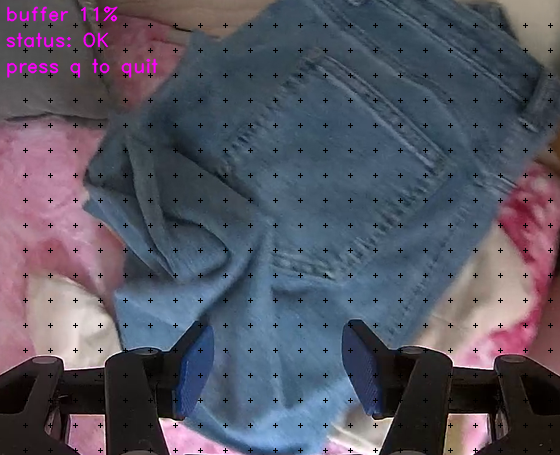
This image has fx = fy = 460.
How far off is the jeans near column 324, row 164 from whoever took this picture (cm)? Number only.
26.8
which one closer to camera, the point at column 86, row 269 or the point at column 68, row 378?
point at column 68, row 378
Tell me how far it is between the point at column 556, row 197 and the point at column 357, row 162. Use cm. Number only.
21.7
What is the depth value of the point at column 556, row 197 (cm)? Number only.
35.5
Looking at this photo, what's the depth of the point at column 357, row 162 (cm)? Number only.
27.0
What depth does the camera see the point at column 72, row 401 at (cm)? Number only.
8.2
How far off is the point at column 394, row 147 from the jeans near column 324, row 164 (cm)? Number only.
4.5
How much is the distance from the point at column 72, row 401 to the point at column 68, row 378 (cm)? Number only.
0.5
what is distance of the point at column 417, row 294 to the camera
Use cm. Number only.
29.1
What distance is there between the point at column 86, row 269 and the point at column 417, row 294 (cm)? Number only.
28.2
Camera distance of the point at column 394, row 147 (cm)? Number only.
27.1
